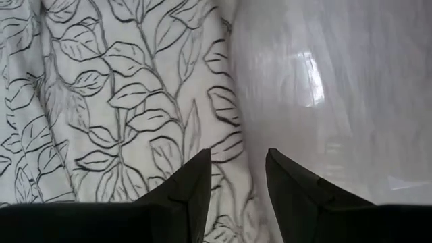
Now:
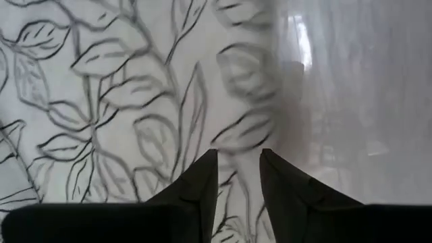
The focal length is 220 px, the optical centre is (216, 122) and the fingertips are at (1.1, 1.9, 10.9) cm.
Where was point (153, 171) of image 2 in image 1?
[162, 179]
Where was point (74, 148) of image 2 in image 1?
[105, 161]
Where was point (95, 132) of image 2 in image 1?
[121, 149]
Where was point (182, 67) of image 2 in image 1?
[184, 102]
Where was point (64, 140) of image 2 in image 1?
[98, 155]
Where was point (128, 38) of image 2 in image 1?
[148, 82]
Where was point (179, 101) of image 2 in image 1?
[182, 126]
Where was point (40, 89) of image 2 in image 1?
[84, 117]
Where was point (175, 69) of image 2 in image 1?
[179, 103]
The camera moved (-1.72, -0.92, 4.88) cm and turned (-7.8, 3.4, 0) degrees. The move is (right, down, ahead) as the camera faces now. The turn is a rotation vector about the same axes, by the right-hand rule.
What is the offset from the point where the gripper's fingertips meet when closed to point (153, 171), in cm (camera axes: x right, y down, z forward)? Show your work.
Match in image 1: (162, 179)
Lens distortion: small
Without the rotation = (162, 179) rotated by (7.8, -3.4, 0) degrees = (149, 149)
Shift in y = 149 - 171 = -22 px
Pixels from centre = 149 - 122 = 27 px
Depth = (focal length · move down - pixels from centre · move ahead) / shift = (220 · (-0.92) - 27 · 4.88) / (-22) = (-202.4 - 131.76) / (-22) = -334.16 / (-22) = 15.2 cm
Right of the camera = (x - centre x) · depth / focal length = (153 - 216) · 15.2 / 220 = -4.4 cm
Down from the camera = (y - centre y) · depth / focal length = (171 - 122) · 15.2 / 220 = 3.4 cm
Offset = (right, down, depth) - fingertips = (-4.4, 3.4, 15.2) - (1.1, 1.9, 10.9) = (-5.5, 1.5, 4.3) cm
Is that point where the fingertips would close? no
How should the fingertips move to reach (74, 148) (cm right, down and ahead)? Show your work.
Match in image 1: (105, 161)
Lens distortion: small, but the point shifts too little to triangulate reliably
Estimated depth ≈ 14.9 cm
Right of the camera ≈ -9.8 cm
Down from the camera ≈ 1.7 cm
Offset = (right, down, depth) - fingertips = (-9.8, 1.7, 14.9) - (1.1, 1.9, 10.9) = (-10.9, -0.2, 4.0) cm
Is that point where the fingertips would close? no
